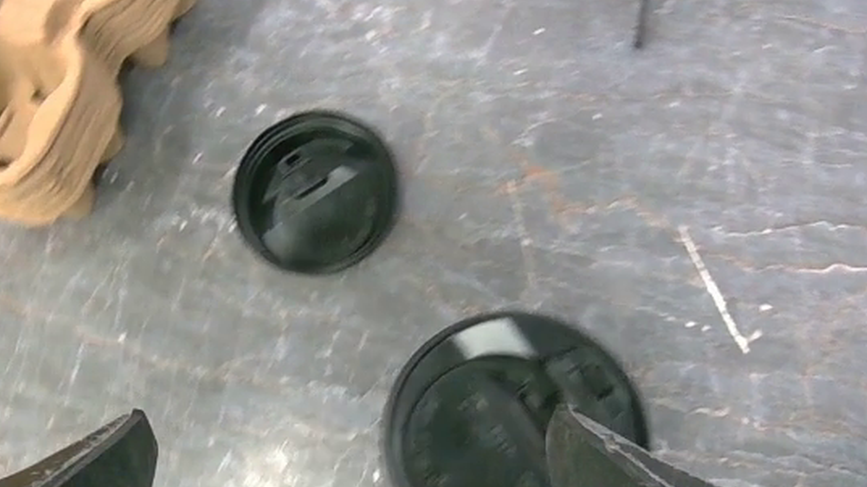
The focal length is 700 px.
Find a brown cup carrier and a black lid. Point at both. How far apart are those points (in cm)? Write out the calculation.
Brown cup carrier: at (29, 73), depth ~ 39.6 cm
Black lid: at (315, 189), depth ~ 39.0 cm
Gap in the image plane ~ 17.8 cm
Depth gap = 39.6 - 39.0 = 0.6 cm
Straight-line distance = sqrt(gap in the image plane**2 + depth gap**2) = sqrt(17.8**2 + 0.6**2) = 17.8 cm
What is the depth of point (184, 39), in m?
0.445
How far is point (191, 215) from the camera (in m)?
0.413
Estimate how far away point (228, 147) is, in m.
0.418
